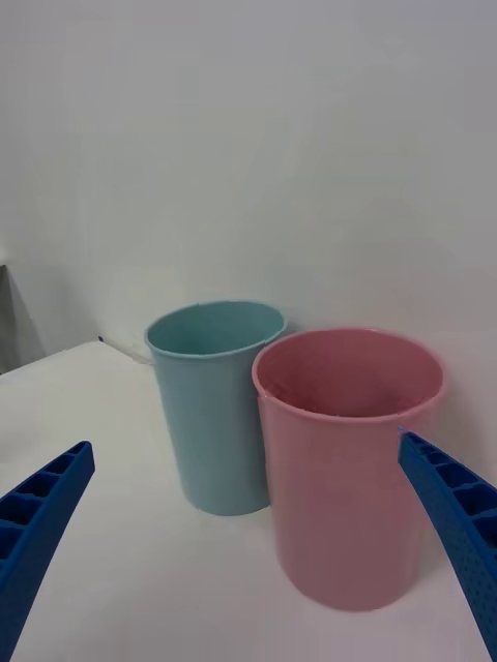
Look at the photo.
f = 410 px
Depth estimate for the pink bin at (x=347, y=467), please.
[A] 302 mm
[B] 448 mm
A
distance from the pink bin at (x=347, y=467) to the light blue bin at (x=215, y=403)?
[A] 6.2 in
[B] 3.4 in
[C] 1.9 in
A
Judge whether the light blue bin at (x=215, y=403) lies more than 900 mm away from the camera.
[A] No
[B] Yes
A
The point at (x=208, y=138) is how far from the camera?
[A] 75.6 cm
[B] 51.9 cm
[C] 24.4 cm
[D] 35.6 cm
B
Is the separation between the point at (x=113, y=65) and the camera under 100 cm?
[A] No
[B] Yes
B
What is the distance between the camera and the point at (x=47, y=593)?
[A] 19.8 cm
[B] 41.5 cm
B
